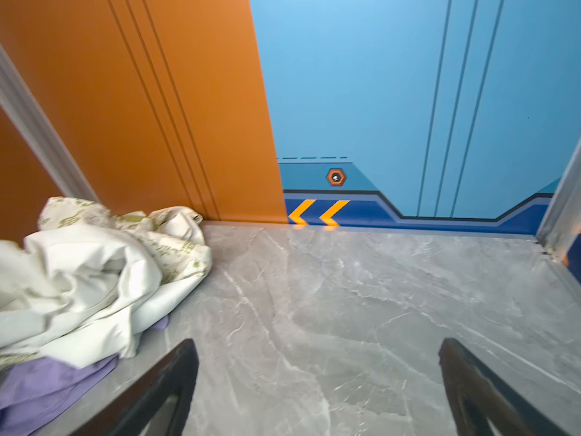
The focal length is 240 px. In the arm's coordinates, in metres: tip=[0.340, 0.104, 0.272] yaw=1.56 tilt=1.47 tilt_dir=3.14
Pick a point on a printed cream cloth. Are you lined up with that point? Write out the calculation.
Printed cream cloth: at (70, 295)
Going straight down, the gripper lands: below the picture
Gap right in the picture ≈ -0.347 m
Gap up in the picture ≈ 0.172 m
Picture right, in the arm's axes = (cos(yaw), sin(yaw)) = (cos(1.56), sin(1.56)) = (0.011, 1.000)
Picture up, in the arm's axes = (-sin(yaw), cos(yaw)) = (-1.000, 0.011)
Move = gap right × picture right + gap up × picture up = -0.347 × (0.011, 1.000) + 0.172 × (-1.000, 0.011) = (-0.176, -0.345) m
Goal = tip + move = (0.340, 0.104) + (-0.176, -0.345) = (0.164, -0.241) m
Distance to move = √((-0.176)² + (-0.345)²) = 0.387 m
Lined up (within 0.02 m)? 0.387 ≥ 0.02, so no
